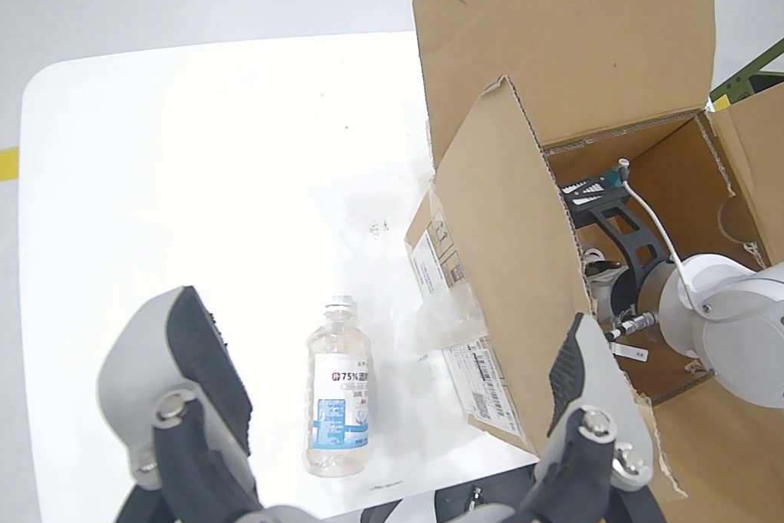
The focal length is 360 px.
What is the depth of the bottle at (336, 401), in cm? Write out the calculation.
Real span ≈ 18.6 cm
Edges: (336, 476), (338, 296)
Span in the image = √((338 - 336)² + (476 - 296)²) = 180 px
Depth = focal length · real span / span in the image = 360 · 18.6 / 180 = 37.2 cm
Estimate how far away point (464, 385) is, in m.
0.392
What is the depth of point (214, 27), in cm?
112.8
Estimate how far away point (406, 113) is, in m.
0.481
